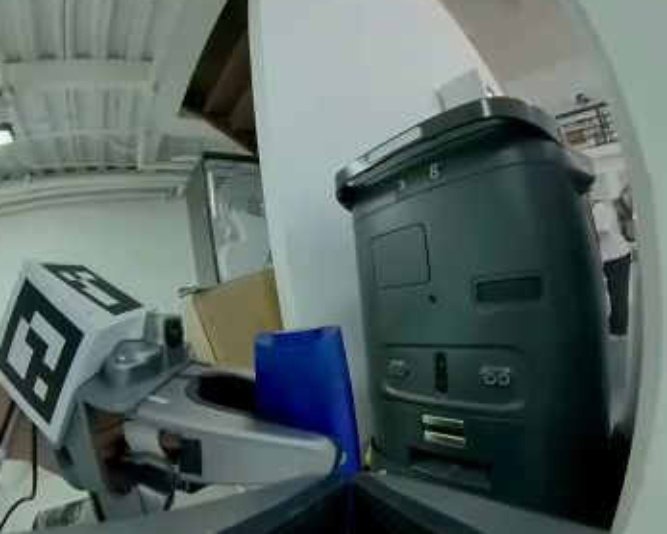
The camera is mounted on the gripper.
Let me check the distance from the blue cap located at (308, 394) to the surface at (143, 242). I need it in cm.
Answer: approximately 377.6 centimeters
Which one is more distant from the lens: the surface at (198, 460) or the blue cap located at (308, 394)?
Answer: the blue cap located at (308, 394)
What margin of depth does the surface at (85, 219) have over the surface at (250, 160), in cm?
Answer: approximately 96.2 centimeters
